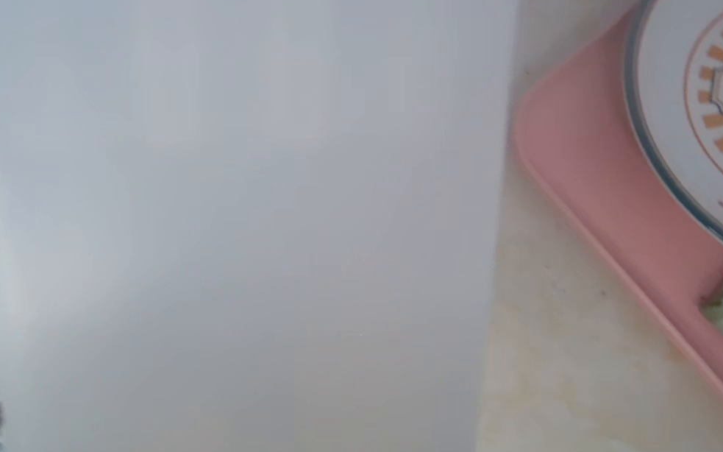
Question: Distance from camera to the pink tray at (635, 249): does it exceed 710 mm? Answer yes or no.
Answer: no

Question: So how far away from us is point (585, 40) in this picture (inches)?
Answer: 12.4 in

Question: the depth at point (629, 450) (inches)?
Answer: 11.1 in

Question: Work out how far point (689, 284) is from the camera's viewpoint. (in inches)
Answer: 11.6 in

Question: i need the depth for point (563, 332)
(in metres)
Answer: 0.289 m

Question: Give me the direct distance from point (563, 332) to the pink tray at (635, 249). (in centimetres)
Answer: 5.6 cm

